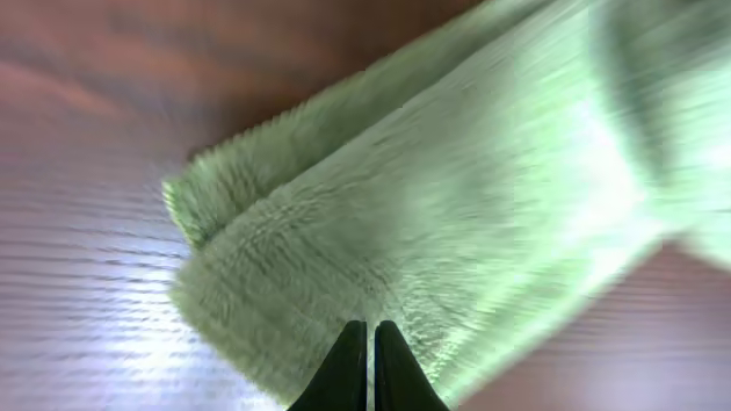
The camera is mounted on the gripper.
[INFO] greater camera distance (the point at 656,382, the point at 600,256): The point at 656,382
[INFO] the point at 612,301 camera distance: 16 centimetres
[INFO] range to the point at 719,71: 13 centimetres
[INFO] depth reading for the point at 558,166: 13 centimetres
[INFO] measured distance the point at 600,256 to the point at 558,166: 4 centimetres
